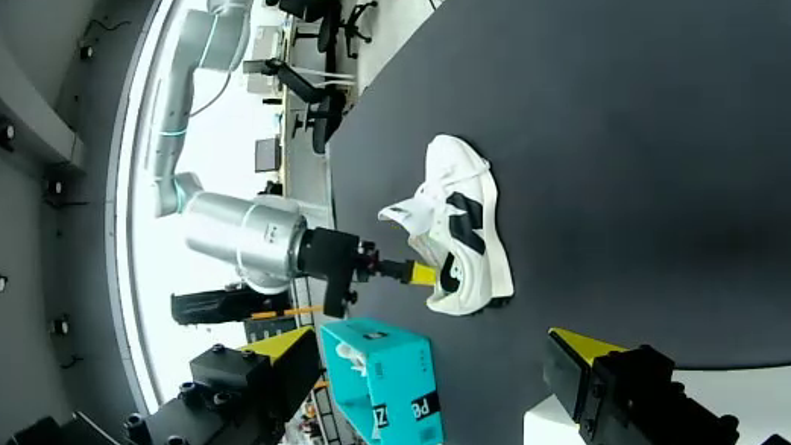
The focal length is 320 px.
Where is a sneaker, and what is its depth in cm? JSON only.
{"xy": [447, 219], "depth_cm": 44.9}
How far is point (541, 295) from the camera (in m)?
0.42
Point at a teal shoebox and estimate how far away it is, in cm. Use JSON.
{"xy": [390, 403], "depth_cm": 58.8}
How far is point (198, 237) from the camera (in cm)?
36.5
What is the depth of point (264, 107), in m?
3.22
